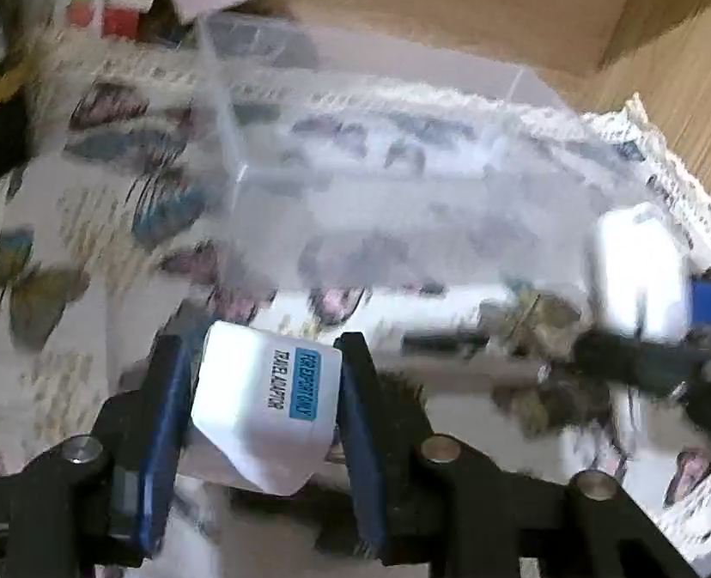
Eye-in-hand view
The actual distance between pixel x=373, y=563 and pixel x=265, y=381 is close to 10.8 centimetres.
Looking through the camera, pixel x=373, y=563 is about 17.1 centimetres away.
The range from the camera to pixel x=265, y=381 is 10.5 centimetres.
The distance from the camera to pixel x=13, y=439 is 14.9 centimetres.
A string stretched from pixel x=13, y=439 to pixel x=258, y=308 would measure 11.9 centimetres.
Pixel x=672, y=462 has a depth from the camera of 24.5 centimetres.
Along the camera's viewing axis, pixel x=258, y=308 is 23.2 centimetres out.
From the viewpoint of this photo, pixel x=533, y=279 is 31.0 centimetres away.
